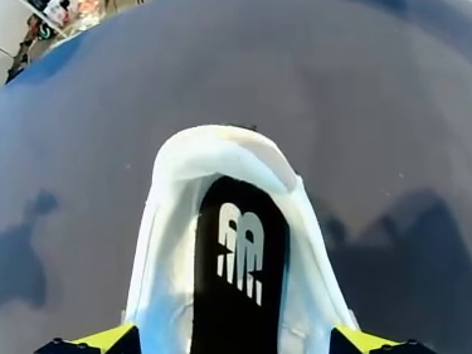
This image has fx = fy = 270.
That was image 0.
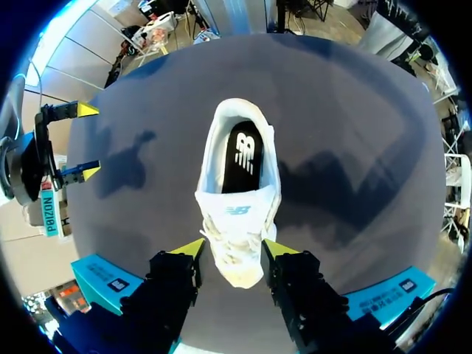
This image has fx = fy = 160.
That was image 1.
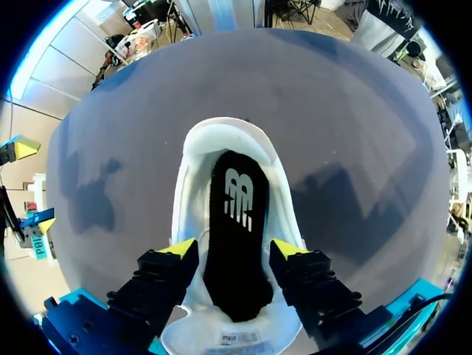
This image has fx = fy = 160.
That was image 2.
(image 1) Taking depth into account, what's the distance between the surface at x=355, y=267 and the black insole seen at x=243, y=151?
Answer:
around 340 millimeters
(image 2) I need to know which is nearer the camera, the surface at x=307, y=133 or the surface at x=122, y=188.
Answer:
the surface at x=307, y=133
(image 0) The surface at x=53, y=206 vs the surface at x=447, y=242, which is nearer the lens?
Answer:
the surface at x=447, y=242
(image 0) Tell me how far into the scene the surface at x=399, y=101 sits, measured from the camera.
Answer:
around 199 millimeters
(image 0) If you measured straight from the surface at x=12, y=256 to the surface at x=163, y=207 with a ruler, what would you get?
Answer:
around 303 millimeters
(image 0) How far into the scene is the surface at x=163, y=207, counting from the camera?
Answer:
around 116 millimeters
